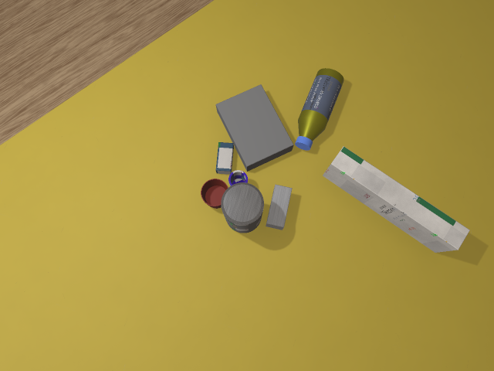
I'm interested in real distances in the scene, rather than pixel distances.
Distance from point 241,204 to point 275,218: 3.9 in
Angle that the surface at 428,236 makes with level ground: 90 degrees
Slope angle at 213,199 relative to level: 0 degrees
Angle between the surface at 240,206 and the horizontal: 0 degrees
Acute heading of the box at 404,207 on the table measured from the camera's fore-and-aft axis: 52 degrees
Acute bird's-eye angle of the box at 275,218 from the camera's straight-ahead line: 14 degrees
